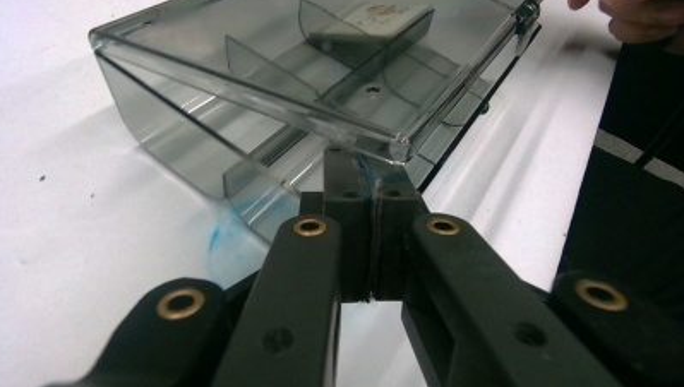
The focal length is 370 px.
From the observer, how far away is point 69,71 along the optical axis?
0.184m

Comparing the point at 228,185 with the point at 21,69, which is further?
the point at 21,69

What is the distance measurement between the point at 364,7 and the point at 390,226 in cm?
19.5

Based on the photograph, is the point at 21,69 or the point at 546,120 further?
the point at 546,120

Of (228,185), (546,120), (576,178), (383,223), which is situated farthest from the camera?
(546,120)

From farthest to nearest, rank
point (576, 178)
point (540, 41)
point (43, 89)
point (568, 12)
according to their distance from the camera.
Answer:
point (568, 12) → point (540, 41) → point (576, 178) → point (43, 89)

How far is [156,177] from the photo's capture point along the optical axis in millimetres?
158

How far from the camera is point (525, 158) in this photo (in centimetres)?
21.1

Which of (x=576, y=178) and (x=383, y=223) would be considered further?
(x=576, y=178)

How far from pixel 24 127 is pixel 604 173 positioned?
381mm

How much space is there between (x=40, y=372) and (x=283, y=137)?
12.4cm

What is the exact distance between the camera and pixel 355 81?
203 millimetres

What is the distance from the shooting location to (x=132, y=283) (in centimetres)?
13.1

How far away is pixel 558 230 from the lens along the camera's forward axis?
18.5 cm

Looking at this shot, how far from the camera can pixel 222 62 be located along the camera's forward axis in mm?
189

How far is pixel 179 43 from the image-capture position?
160 mm

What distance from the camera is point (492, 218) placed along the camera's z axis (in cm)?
18.1

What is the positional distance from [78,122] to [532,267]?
0.712 ft

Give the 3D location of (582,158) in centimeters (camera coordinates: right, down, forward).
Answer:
(14.2, -2.1, 22.0)

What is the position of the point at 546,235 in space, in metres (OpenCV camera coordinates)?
(0.099, 0.020, 0.182)

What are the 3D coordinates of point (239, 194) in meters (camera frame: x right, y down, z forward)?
(-0.044, 0.000, 0.160)

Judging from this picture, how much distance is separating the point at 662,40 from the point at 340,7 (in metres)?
0.227

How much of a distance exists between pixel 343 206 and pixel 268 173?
4.9 cm
